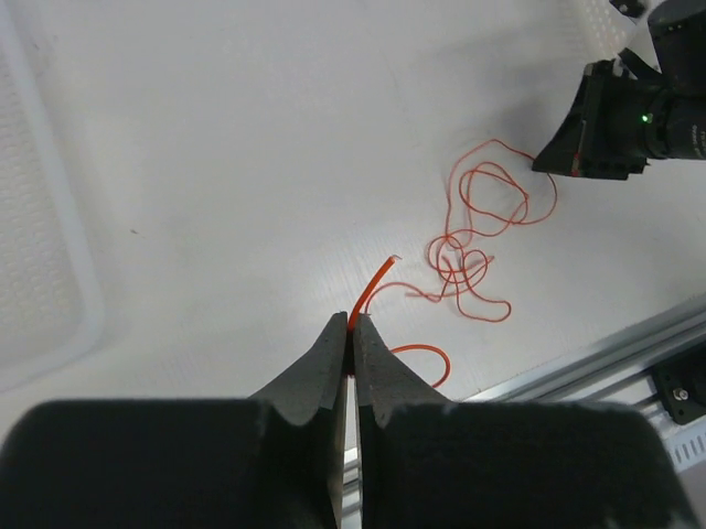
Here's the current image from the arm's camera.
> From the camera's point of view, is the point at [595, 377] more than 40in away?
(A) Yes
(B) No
(B)
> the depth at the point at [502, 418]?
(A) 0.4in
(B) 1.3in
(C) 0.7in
(B)
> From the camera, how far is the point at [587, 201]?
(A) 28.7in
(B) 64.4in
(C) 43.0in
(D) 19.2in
(D)
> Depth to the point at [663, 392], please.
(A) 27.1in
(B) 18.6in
(B)
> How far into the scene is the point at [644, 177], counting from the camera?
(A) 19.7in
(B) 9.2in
(A)
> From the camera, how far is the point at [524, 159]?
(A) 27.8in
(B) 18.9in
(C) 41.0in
(B)
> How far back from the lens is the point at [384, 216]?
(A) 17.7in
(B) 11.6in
(A)
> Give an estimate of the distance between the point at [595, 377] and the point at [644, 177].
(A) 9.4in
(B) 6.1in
(A)
